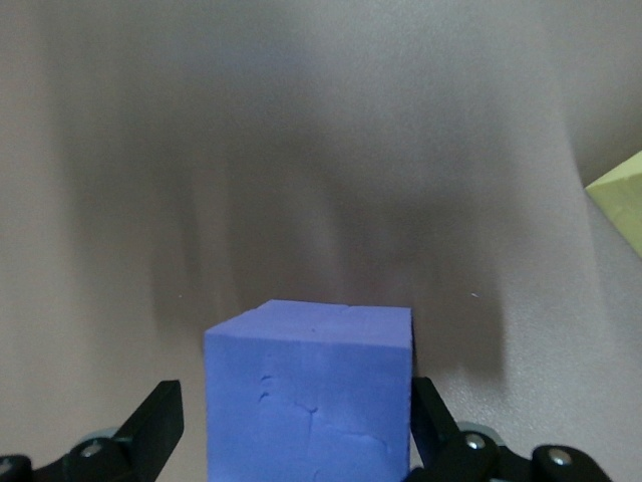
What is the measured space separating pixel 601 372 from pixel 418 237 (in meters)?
0.083

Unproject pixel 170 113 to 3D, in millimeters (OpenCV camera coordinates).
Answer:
(-73, -61, 184)

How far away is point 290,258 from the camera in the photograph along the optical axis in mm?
170

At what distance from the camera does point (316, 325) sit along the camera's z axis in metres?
0.126

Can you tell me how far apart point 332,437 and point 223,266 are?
97 mm

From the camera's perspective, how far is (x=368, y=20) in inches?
6.35

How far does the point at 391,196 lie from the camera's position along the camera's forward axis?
0.524 feet

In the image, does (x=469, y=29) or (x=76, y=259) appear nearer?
(x=469, y=29)

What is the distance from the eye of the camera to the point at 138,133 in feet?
0.618

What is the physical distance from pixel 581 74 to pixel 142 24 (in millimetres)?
194

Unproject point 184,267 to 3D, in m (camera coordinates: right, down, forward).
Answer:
(-0.066, 0.012, 0.183)

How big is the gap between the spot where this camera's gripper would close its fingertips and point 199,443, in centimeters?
6.2

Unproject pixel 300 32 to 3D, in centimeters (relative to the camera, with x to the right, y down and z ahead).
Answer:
(-1.0, -9.2, 16.9)

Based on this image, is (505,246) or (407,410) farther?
(505,246)

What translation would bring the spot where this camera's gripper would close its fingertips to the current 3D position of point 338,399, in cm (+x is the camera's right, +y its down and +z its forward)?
(1.5, -1.7, -5.9)

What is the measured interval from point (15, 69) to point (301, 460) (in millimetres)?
242

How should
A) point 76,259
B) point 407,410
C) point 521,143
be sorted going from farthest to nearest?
point 76,259, point 521,143, point 407,410

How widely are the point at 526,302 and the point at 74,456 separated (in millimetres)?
153

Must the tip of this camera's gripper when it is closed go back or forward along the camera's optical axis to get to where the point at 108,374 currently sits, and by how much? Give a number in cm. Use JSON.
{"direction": "forward", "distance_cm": 3.0}

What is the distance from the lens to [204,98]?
18.0 centimetres

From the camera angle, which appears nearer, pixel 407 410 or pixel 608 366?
pixel 407 410

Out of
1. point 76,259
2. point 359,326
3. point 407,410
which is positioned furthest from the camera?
point 76,259

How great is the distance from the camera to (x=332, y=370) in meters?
0.106

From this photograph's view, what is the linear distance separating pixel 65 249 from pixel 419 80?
19.1cm

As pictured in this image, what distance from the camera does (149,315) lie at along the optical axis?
18.7 cm

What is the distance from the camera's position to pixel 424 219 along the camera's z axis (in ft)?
0.514

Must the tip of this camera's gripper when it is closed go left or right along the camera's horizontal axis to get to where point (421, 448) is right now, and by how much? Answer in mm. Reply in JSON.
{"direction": "right", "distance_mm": 44}
